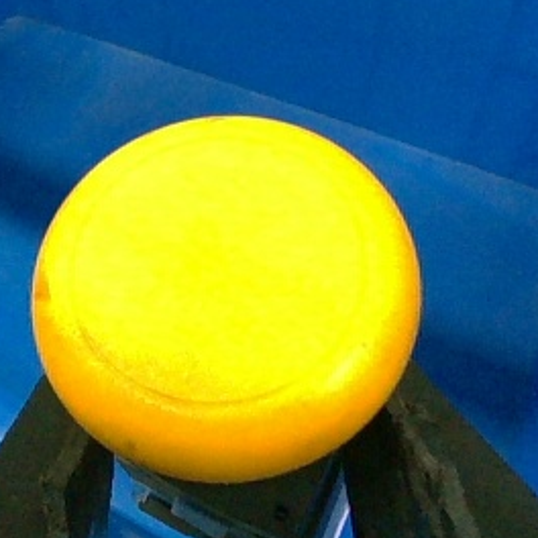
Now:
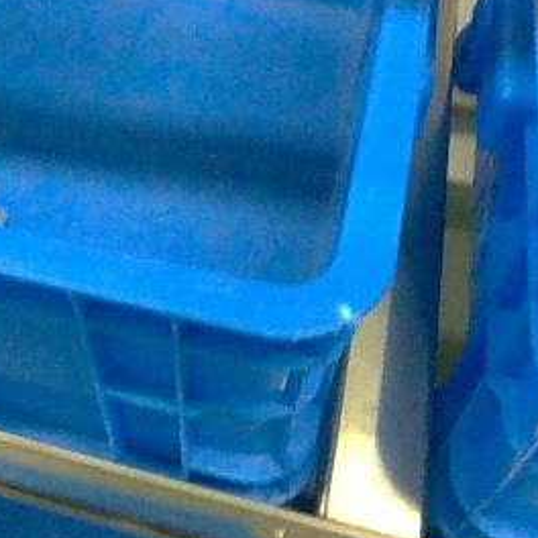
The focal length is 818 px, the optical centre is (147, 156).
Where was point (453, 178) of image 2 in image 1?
out of view
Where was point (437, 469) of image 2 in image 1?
out of view
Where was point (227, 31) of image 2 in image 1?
[418, 196]
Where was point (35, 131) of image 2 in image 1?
hidden
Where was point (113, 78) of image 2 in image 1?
hidden
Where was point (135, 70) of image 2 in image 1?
hidden
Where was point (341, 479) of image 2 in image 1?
out of view
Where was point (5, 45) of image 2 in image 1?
hidden
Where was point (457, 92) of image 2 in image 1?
out of view
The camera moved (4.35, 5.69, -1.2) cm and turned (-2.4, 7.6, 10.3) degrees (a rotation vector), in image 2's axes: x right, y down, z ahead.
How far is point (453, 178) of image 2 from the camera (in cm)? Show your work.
In image 1: out of view, so can't triangulate
Depth by eye ≈ 41.2 cm
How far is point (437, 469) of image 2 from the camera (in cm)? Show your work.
In image 1: out of view, so can't triangulate
Depth by eye ≈ 31.2 cm
